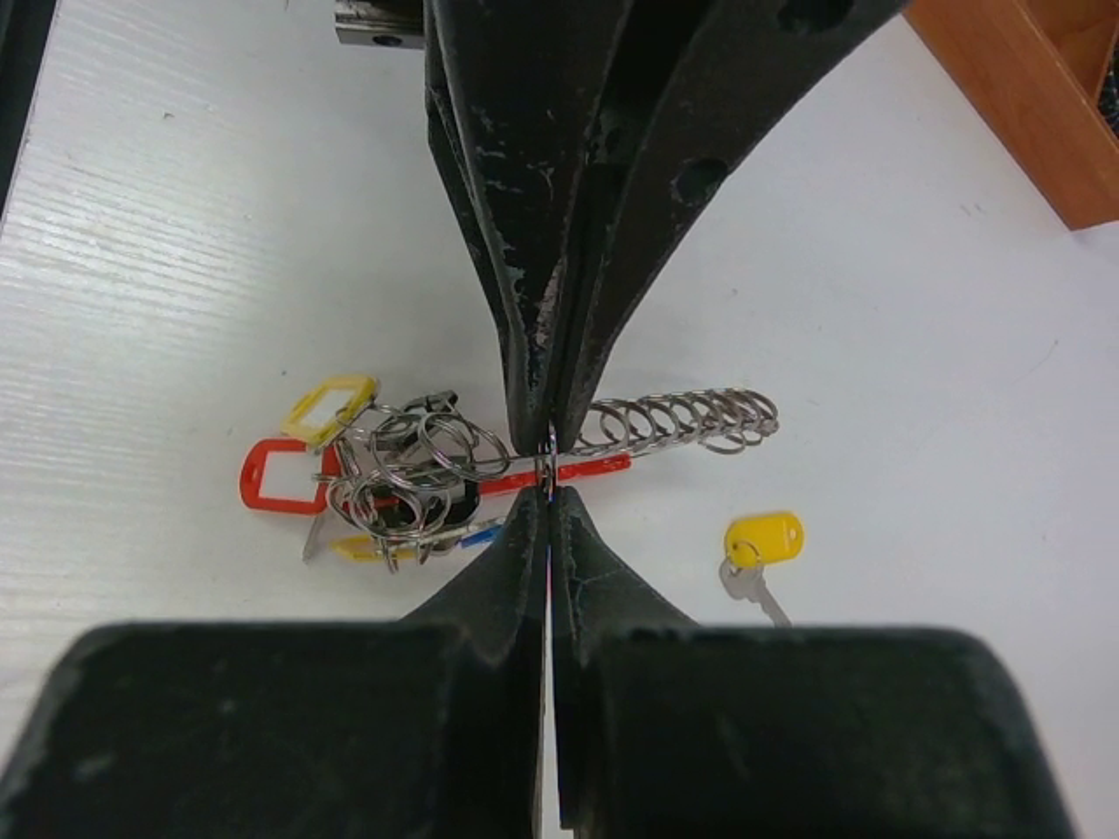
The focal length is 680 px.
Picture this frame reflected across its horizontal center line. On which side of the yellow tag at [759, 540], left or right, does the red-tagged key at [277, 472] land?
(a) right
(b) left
b
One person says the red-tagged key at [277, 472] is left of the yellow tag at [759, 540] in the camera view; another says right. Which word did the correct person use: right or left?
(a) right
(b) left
b
